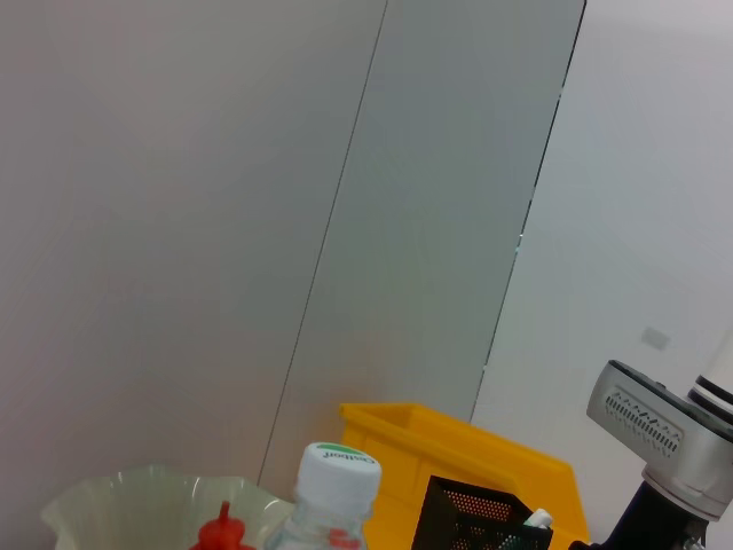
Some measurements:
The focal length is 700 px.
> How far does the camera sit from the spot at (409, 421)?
757 millimeters
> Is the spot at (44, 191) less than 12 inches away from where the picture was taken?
Nope
